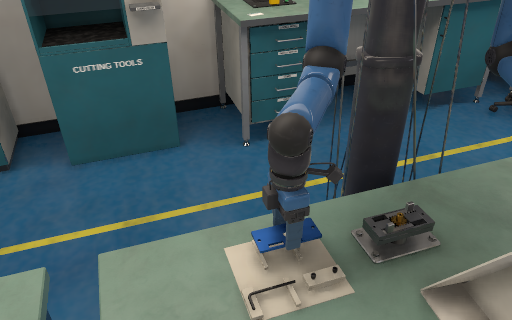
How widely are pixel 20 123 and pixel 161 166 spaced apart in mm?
1131

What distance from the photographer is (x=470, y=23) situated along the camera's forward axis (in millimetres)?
2922

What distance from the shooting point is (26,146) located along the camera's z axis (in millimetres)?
2877

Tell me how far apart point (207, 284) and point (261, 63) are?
77.00 inches

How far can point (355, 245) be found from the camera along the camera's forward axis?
2.871ft

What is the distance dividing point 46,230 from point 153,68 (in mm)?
1084

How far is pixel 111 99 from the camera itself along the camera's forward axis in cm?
252.4

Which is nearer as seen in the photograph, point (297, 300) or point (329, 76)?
point (297, 300)

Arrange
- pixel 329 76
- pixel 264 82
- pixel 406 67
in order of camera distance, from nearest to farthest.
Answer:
pixel 329 76 → pixel 406 67 → pixel 264 82

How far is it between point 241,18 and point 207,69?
2.805 ft

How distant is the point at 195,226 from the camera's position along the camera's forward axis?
2179 millimetres

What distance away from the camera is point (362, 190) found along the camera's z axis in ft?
4.57

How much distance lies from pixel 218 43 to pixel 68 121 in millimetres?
1173

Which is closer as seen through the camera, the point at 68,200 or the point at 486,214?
the point at 486,214

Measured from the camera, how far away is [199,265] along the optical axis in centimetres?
83.4

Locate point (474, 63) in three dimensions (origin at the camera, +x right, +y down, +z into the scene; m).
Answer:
(1.635, -0.722, 3.128)

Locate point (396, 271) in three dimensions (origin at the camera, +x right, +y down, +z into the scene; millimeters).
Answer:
(274, 217, 815)

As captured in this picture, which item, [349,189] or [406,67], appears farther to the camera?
[349,189]

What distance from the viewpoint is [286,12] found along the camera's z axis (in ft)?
8.13

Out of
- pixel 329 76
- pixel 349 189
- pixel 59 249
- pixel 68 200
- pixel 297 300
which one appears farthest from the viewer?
pixel 68 200

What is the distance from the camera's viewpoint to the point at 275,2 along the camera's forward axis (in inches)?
102.40

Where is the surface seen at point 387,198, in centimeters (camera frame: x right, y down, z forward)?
(31.6, 9.2, 100.4)

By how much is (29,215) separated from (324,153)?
5.849ft
